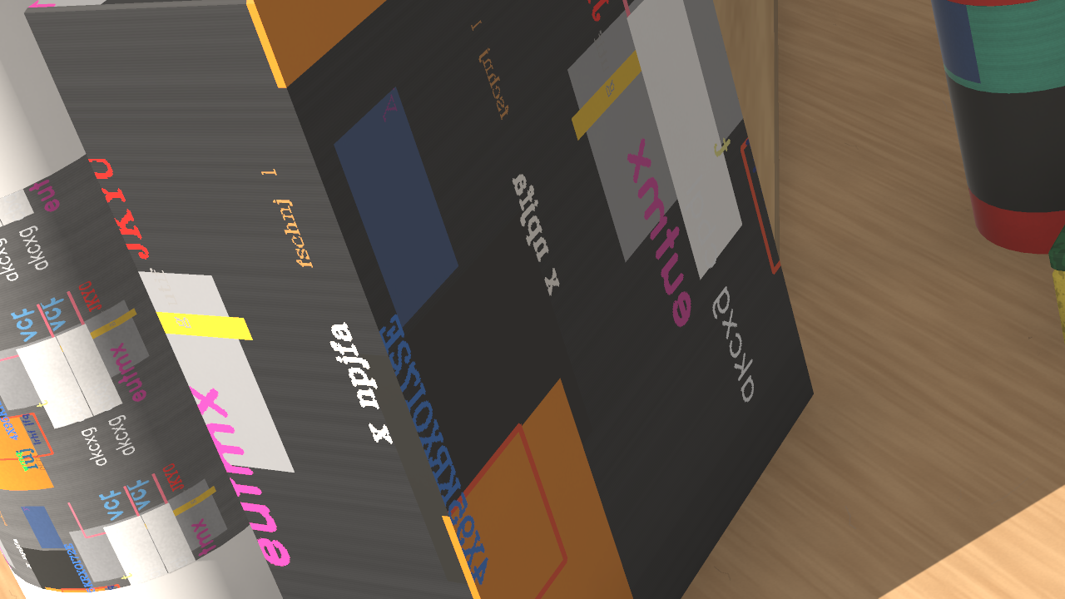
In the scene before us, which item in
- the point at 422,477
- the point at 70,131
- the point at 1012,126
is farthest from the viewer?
the point at 1012,126

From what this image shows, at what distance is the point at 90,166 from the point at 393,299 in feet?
0.356

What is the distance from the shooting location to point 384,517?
454 millimetres

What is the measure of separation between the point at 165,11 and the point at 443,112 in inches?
2.64

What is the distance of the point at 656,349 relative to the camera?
0.514 m

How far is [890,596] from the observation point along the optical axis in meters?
0.510

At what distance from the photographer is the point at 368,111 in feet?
1.350

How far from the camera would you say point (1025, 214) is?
617mm

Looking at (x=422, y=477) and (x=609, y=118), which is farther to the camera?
(x=609, y=118)

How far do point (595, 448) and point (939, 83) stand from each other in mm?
300

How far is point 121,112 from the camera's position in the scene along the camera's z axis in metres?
0.418

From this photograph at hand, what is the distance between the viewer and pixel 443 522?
0.444 meters

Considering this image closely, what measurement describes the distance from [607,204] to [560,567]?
8.8 centimetres

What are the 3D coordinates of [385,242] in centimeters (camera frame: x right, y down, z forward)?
(-3.0, -1.2, 41.8)

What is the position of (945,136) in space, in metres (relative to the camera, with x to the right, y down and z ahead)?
(0.142, -0.056, 0.702)

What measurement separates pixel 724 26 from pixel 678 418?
12.63 inches

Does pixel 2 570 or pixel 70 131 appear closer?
pixel 70 131

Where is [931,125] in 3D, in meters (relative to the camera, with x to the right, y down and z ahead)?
(0.139, -0.061, 0.711)

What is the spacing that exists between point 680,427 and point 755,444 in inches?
1.71

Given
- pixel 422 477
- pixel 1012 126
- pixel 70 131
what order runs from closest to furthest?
1. pixel 422 477
2. pixel 70 131
3. pixel 1012 126

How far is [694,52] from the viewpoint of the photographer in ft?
1.716

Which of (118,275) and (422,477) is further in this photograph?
(118,275)

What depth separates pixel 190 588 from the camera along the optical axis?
541mm
